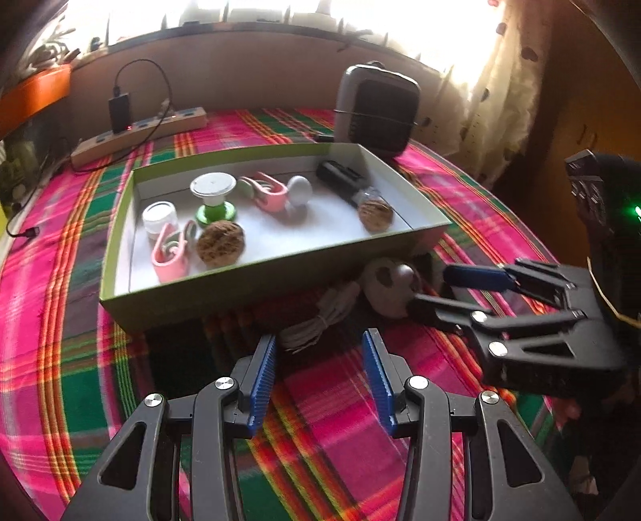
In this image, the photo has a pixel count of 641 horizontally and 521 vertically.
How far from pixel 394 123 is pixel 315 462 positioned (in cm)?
36.5

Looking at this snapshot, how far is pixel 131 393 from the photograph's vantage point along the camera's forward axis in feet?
0.294

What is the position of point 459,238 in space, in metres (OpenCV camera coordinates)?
(0.147, -0.036, 0.231)

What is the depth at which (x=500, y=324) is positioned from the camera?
92 millimetres

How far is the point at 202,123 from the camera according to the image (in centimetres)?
32.2

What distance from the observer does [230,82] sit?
1.285ft

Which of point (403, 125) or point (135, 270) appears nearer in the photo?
point (135, 270)

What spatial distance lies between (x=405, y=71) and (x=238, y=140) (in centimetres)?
58.4

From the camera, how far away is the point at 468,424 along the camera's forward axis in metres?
0.060

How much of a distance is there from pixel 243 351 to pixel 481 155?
899 millimetres

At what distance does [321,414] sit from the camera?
0.107m

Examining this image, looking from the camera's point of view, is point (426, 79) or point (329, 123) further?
point (426, 79)

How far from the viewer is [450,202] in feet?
0.935

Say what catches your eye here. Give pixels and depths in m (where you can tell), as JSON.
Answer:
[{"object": "green-footed spool", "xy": [212, 191], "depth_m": 0.152}, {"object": "round grey gadget", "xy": [390, 287], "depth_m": 0.144}, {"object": "green-sided open box", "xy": [256, 277], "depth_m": 0.120}, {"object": "coiled white cable", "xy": [320, 318]}]

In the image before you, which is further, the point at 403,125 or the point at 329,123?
the point at 329,123

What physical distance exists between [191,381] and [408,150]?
1.557ft

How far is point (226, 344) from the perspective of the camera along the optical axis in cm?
12.2

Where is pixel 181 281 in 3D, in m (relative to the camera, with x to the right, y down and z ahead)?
(-0.062, 0.004, 0.098)
